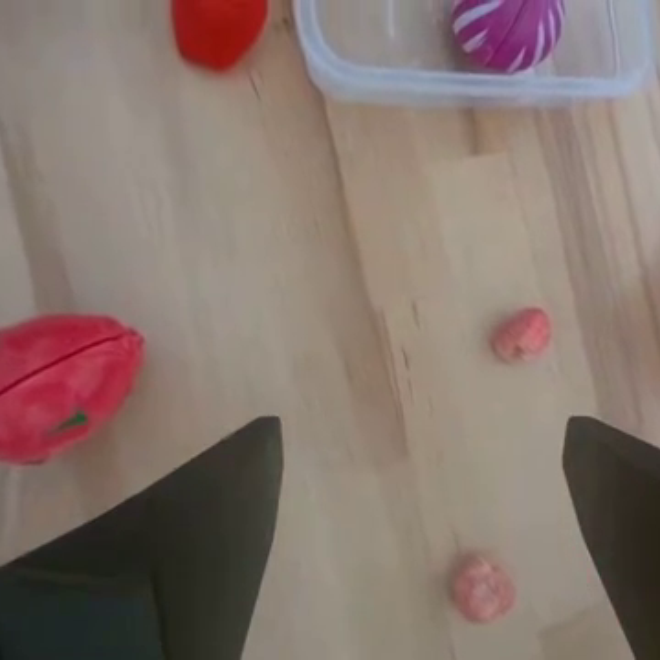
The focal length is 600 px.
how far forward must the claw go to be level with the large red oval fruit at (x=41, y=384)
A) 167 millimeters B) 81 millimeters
B
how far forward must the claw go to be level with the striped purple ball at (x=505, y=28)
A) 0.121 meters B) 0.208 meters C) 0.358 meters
B
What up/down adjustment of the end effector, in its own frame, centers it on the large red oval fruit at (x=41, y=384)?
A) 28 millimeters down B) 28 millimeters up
A
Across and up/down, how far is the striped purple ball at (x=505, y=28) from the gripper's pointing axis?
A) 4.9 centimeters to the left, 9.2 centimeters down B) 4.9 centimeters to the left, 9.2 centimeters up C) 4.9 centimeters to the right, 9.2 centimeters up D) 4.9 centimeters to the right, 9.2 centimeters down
C
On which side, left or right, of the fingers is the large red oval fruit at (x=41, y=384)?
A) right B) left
B
